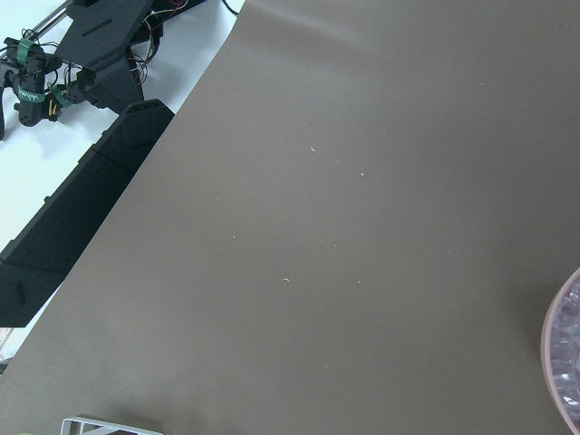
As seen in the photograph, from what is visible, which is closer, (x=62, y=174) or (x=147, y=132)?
(x=147, y=132)

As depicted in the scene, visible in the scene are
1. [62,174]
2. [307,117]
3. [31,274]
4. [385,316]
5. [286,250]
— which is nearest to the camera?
[385,316]

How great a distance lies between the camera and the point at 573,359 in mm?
364

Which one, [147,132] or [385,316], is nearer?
[385,316]

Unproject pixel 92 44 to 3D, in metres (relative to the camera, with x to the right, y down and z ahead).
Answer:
(-0.293, -0.260, 0.624)

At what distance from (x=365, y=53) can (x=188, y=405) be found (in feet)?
1.58

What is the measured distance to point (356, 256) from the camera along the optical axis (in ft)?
1.58

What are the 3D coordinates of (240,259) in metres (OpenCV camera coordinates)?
(-0.061, 0.048, 0.513)

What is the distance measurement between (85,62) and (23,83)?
14.4 centimetres

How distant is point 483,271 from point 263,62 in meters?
0.38

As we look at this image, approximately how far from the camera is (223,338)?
1.618ft

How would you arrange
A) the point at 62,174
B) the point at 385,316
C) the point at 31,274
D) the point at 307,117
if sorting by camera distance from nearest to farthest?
the point at 385,316 < the point at 307,117 < the point at 31,274 < the point at 62,174

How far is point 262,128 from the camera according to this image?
0.55m

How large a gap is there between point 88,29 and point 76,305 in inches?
16.15

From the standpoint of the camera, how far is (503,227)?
45.2 centimetres

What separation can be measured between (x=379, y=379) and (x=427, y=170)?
23.7 cm

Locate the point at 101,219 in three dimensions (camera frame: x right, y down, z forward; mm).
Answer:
(-278, 0, 619)

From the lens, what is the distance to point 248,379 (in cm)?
47.5

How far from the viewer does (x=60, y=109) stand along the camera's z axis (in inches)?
30.19

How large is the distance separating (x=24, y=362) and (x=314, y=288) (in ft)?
1.30

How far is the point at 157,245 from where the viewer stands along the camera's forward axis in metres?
0.55

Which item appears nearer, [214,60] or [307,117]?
[307,117]

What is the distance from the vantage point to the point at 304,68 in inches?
22.02
